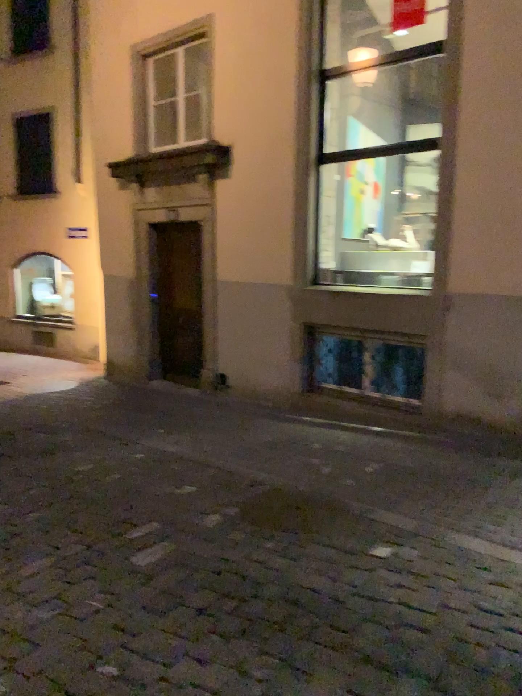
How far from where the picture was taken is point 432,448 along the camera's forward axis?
4855mm

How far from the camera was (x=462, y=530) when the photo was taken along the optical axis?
3350mm

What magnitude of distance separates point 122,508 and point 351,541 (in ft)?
4.92

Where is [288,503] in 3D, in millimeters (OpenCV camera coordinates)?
(188, 1080, 3832)

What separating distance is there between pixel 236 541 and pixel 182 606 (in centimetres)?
72

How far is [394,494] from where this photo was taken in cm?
391

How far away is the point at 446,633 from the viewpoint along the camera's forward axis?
2.32 metres

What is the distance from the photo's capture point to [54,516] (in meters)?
3.64

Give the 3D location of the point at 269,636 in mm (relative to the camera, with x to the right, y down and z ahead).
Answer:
(37, 1188, 2318)

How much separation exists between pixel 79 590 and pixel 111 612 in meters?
0.28

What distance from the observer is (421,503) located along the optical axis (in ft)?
12.3

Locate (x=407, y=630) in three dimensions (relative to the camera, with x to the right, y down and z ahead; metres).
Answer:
(0.60, 1.18, 2.34)

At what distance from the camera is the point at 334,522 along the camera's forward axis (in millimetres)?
3504

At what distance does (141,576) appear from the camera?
2.84 meters

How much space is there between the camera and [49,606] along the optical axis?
8.47ft
